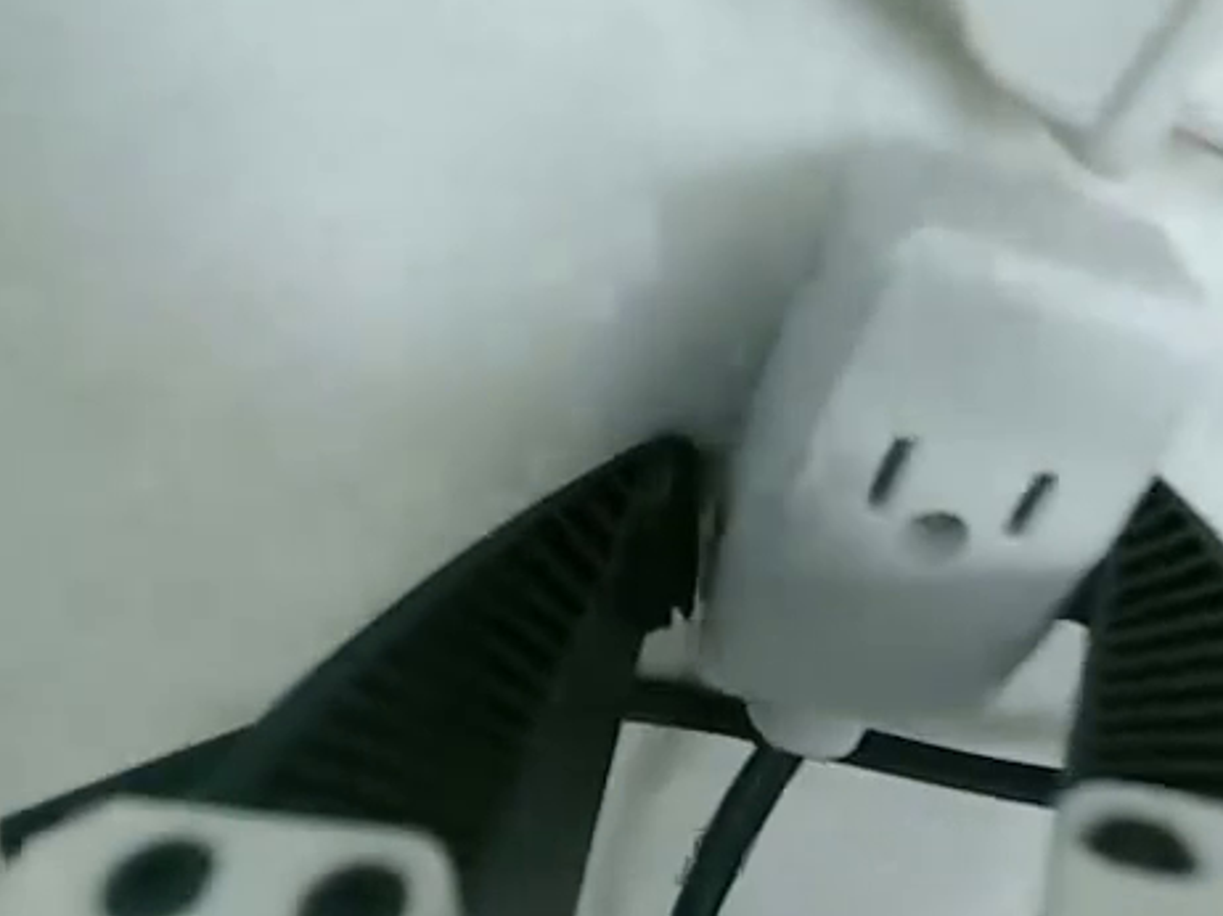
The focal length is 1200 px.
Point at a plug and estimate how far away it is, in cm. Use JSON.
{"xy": [986, 369], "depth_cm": 9.1}
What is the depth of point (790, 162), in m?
0.106
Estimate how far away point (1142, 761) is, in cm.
8.7
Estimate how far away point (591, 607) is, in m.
0.101
